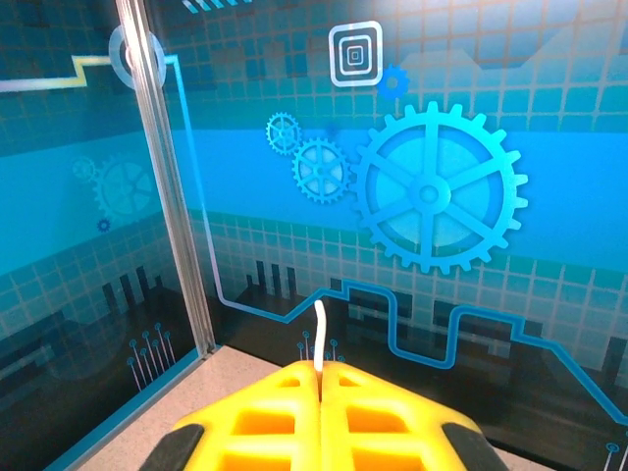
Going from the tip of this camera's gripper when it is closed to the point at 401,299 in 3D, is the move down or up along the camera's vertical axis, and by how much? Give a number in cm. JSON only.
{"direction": "down", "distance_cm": 8.1}

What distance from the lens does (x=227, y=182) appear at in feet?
2.797

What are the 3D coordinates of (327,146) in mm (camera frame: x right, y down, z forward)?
(21, -168, 695)

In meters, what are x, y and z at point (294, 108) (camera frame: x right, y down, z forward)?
(-0.037, -0.239, 0.699)

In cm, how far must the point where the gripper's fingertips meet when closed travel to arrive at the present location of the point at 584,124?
56.1

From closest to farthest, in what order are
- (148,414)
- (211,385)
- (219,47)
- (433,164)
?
1. (433,164)
2. (219,47)
3. (148,414)
4. (211,385)

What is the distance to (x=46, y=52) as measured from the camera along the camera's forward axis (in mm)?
674

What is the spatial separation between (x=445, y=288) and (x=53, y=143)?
2.506 feet

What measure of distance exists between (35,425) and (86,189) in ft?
1.545

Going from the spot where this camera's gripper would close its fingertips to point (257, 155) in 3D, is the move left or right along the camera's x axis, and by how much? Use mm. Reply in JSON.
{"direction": "left", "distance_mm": 119}

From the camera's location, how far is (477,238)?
0.620 m

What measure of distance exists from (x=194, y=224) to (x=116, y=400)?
17.84 inches

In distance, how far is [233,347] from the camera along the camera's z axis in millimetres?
1067

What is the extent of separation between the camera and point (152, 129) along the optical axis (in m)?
0.857

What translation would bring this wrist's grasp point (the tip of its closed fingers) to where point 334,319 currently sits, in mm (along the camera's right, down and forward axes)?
(39, 140, 747)

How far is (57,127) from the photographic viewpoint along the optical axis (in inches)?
27.74

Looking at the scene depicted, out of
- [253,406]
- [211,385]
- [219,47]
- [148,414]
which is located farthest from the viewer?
[211,385]

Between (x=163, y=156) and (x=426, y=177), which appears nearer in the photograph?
(x=426, y=177)

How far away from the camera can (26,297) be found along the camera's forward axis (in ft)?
2.287

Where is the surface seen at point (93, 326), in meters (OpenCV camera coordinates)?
(-0.476, 0.186, 0.817)

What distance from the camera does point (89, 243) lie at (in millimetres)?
788

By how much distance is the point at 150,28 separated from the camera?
799mm

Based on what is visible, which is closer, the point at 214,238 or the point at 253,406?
the point at 253,406

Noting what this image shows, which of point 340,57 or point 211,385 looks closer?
point 340,57

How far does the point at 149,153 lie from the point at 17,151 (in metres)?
0.265

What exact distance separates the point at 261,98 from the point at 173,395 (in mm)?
710

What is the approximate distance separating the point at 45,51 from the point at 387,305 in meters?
0.777
